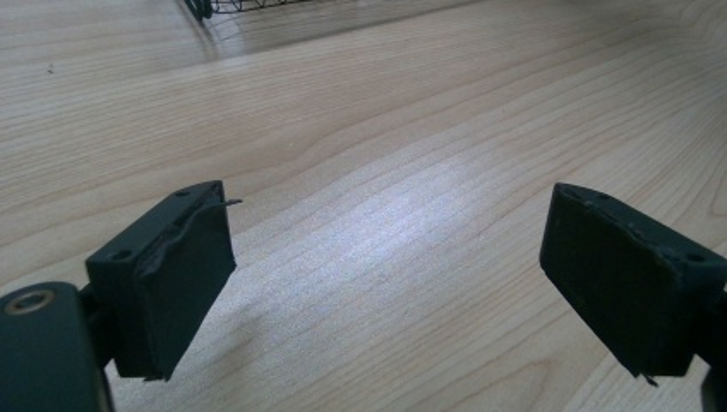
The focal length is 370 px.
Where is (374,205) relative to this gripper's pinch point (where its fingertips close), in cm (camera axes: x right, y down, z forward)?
(-0.5, -0.2, 4.9)

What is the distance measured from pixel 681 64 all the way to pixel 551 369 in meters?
0.270

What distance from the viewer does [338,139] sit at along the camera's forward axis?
175 mm

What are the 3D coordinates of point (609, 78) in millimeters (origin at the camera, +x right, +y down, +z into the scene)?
(164, -85, 246)

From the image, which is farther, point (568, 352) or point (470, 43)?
point (470, 43)

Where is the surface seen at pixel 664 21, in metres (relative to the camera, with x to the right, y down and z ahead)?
(0.248, -0.152, 0.304)

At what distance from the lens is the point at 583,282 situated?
8.7cm

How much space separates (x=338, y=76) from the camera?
197 mm

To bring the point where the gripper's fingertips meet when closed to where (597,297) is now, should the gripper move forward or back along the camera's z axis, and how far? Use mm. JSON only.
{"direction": "back", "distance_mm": 29}

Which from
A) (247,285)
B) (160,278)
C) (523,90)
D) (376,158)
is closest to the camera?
(160,278)

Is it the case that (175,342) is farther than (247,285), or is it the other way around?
(247,285)

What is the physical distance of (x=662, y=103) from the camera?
0.242 m

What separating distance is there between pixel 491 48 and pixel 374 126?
11.1 cm

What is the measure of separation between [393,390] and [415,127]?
0.398 feet

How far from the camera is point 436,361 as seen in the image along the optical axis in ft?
0.436

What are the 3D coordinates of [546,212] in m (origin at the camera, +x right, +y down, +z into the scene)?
(0.087, 0.003, 0.177)

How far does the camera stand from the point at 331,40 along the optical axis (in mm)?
211

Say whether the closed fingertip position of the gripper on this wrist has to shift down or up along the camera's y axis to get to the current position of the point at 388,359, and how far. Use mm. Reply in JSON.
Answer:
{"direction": "down", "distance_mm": 52}

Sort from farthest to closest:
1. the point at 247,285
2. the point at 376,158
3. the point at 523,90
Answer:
the point at 523,90 → the point at 376,158 → the point at 247,285

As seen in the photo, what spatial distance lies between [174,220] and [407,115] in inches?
5.52

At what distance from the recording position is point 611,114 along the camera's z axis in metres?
0.226

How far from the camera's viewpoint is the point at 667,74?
26.2cm

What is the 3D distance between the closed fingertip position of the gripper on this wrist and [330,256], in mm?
45

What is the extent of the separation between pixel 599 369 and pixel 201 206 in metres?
0.154

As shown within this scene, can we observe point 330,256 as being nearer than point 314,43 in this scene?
Yes

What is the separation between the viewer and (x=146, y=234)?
0.071m

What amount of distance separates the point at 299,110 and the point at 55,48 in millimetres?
115
